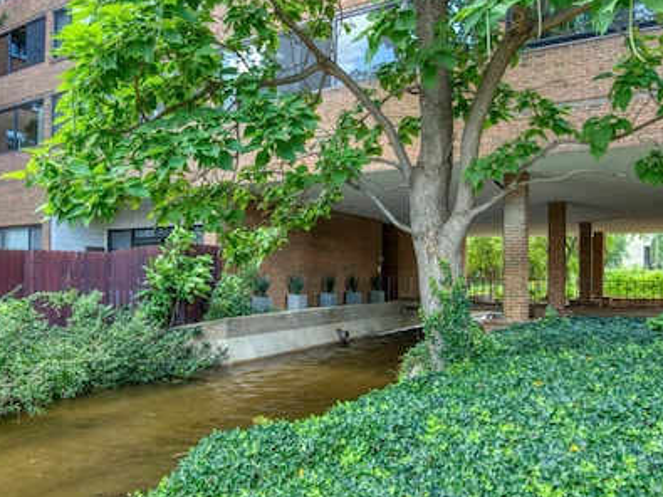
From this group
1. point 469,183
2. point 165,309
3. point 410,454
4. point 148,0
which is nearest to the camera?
point 410,454

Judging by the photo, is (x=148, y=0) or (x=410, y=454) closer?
(x=410, y=454)

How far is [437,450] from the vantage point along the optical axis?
3.25 meters

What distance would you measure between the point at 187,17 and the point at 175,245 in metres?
8.35

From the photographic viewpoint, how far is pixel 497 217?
19.6 metres

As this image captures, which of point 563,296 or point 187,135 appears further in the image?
point 563,296

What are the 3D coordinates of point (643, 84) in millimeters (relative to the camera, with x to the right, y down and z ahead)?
(2484, -1302, 4884)

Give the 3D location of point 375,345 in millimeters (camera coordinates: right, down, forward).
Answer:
(1160, 2639, 15765)

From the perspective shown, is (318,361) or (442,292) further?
(318,361)

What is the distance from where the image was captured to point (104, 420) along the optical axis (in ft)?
24.8

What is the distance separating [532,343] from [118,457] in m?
5.00

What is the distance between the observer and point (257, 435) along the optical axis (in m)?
4.05

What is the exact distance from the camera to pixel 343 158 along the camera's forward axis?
589 cm

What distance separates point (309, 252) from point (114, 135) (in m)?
13.3

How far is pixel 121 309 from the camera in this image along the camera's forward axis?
461 inches

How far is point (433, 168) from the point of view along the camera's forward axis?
6267 mm

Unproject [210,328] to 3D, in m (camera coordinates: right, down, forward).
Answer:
(-2.61, 1.72, 12.20)

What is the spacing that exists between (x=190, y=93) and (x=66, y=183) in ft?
4.96

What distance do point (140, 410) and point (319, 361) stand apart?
5.26 metres

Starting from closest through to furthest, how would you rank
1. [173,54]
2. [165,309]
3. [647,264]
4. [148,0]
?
[148,0]
[173,54]
[165,309]
[647,264]

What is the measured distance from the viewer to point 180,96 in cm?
542

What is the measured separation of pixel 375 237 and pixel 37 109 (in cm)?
1254

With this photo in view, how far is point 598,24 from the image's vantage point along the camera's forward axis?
3.25 metres
